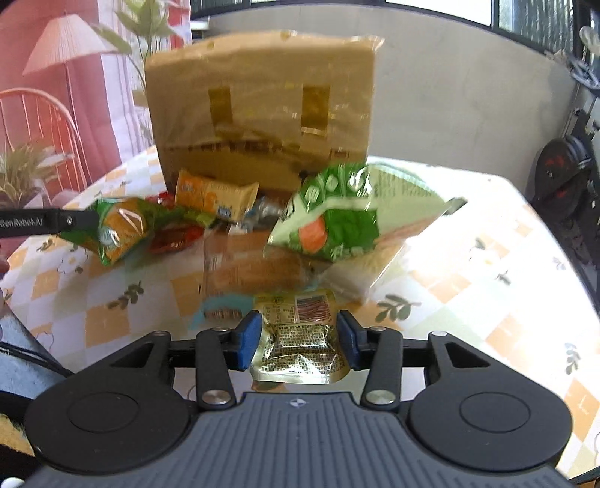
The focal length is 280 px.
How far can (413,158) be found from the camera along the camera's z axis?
1.503 meters

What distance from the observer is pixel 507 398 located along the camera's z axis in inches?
1.78

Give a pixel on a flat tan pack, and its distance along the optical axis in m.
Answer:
(244, 263), 0.247 m

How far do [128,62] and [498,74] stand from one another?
1724 millimetres

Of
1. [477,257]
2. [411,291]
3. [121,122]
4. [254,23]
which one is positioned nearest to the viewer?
[411,291]

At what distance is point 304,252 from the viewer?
0.236 meters

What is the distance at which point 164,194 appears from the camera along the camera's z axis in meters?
0.403

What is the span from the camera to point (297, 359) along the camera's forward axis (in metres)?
0.114

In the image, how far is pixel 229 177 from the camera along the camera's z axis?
0.357 m

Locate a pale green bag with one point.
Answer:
[338, 221]

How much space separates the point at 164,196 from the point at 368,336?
0.400 metres

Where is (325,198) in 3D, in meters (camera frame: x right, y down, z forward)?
(0.022, -0.040, 0.220)

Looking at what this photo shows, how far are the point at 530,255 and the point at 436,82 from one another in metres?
1.338

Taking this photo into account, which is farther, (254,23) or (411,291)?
(254,23)

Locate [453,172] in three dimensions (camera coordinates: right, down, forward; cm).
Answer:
(32.4, -15.6, 50.2)

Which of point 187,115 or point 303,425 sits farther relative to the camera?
point 187,115

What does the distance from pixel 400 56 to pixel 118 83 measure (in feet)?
4.319

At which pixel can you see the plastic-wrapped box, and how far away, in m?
(263,113), 0.288 m

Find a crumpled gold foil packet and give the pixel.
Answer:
(300,345)

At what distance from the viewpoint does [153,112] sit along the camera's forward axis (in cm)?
31.7

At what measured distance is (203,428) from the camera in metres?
0.045

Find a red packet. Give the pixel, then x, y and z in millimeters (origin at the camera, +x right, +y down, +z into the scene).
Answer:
[172, 240], at (-154, -9, 321)
